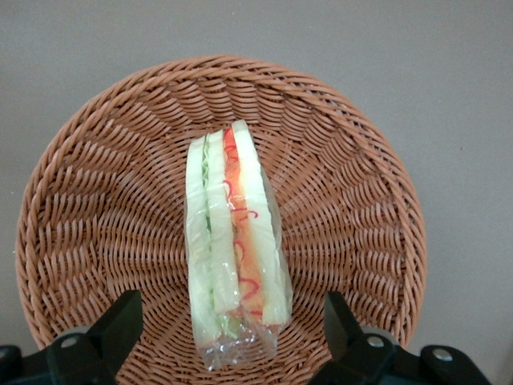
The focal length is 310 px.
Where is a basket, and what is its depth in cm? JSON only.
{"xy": [97, 208], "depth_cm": 25.7}
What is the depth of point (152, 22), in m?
0.258
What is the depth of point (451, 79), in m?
0.262
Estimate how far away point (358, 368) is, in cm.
8.9
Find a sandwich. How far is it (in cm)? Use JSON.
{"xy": [232, 240], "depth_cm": 16.5}
